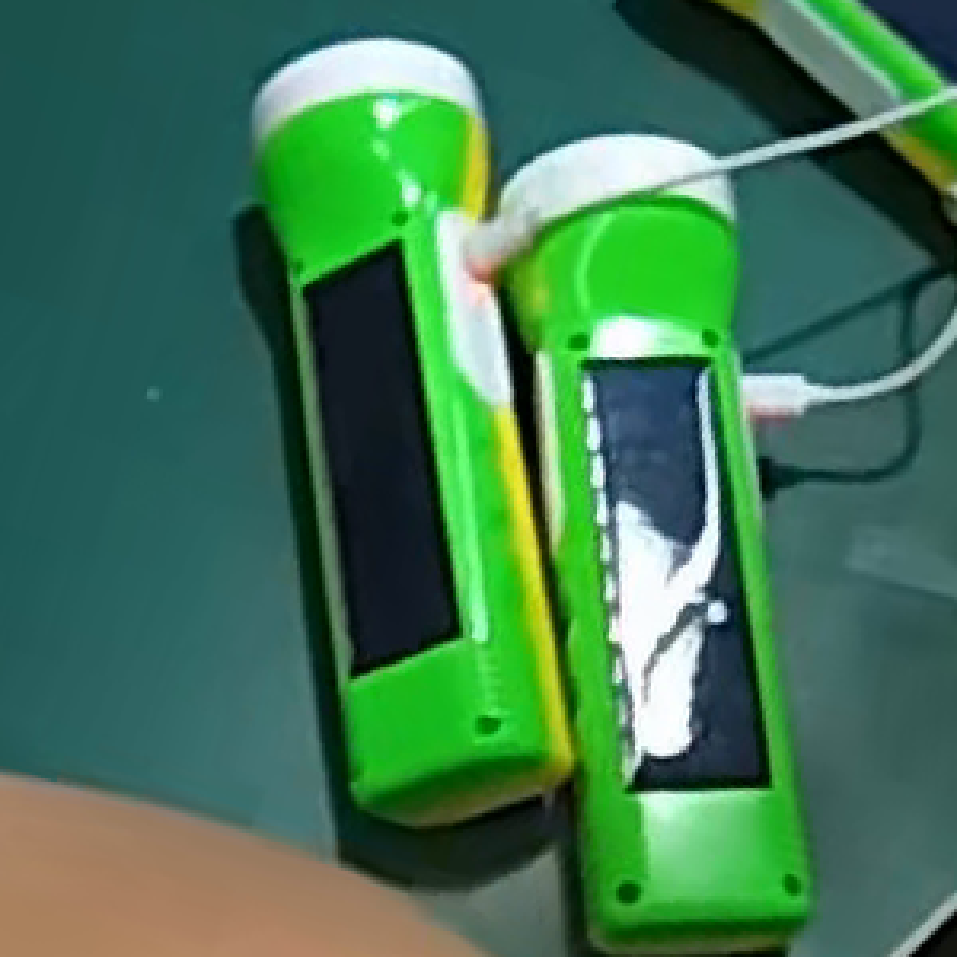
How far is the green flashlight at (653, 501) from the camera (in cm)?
44.0
